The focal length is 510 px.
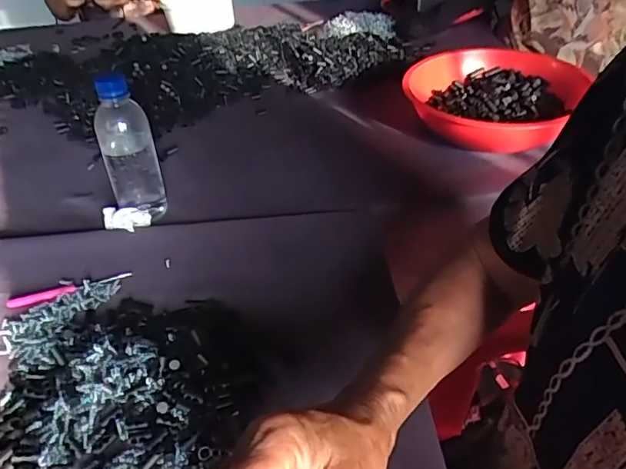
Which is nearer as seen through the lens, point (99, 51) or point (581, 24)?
point (581, 24)

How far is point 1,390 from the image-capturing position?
42.6cm

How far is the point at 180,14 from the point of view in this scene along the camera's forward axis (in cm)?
108.7

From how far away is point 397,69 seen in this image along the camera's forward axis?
3.059 ft

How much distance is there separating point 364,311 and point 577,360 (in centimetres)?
21.6

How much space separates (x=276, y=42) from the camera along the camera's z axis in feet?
3.279

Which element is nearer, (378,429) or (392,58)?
(378,429)

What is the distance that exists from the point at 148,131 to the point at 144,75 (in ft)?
0.954

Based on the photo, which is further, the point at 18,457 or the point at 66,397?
the point at 66,397

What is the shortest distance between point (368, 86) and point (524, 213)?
0.583 meters

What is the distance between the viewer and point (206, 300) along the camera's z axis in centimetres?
50.2

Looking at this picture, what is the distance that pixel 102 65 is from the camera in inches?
33.84

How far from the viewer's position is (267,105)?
0.855 metres

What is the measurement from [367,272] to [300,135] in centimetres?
34.0

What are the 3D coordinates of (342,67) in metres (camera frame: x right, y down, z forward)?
(0.053, -0.300, 0.922)

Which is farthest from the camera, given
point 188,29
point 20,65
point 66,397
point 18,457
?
point 188,29

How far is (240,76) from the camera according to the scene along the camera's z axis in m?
0.905

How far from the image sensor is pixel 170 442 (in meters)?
0.380

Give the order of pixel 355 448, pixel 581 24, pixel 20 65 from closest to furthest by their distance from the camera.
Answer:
pixel 355 448 < pixel 581 24 < pixel 20 65

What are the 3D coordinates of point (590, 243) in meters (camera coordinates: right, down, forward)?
(0.156, 0.005, 0.289)

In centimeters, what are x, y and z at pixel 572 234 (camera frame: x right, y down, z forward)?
(15.8, 0.0, 31.3)

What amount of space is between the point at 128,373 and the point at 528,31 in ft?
2.949

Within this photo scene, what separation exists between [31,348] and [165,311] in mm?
118
